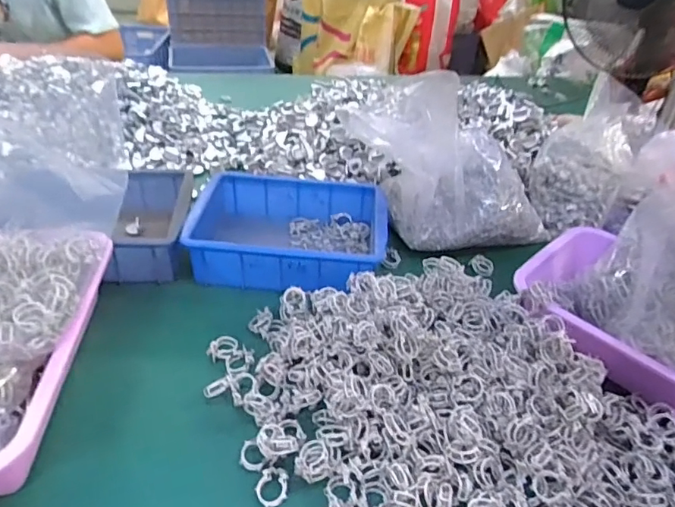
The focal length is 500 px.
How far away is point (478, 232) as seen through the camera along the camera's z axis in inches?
26.25

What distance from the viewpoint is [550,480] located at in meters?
0.422

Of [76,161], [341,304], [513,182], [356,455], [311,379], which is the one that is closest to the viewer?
[356,455]

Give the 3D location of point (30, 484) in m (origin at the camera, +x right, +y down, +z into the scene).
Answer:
(-0.261, 0.197, 0.427)

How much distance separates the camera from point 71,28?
1140mm

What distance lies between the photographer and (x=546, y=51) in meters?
2.039

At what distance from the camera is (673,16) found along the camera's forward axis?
108.0 centimetres

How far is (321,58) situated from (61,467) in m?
2.319

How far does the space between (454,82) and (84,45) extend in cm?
90.0

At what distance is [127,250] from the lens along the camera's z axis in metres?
0.595

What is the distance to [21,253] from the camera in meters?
0.445

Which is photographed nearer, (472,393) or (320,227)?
(472,393)

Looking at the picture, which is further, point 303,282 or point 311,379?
point 303,282

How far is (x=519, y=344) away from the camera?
501 mm

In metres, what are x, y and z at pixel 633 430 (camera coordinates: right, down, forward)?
(0.266, 0.159, 0.450)

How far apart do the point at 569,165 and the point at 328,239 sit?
1.215 feet

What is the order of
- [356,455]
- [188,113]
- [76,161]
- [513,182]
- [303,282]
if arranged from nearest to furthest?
[356,455], [303,282], [513,182], [76,161], [188,113]

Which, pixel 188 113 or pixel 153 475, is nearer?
pixel 153 475

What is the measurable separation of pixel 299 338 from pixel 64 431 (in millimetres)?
233

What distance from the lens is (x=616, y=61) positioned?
1.854 metres

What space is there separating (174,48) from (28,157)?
6.655 feet

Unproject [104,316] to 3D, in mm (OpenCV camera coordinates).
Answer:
(-274, 74, 589)

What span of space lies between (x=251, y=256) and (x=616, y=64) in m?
1.851
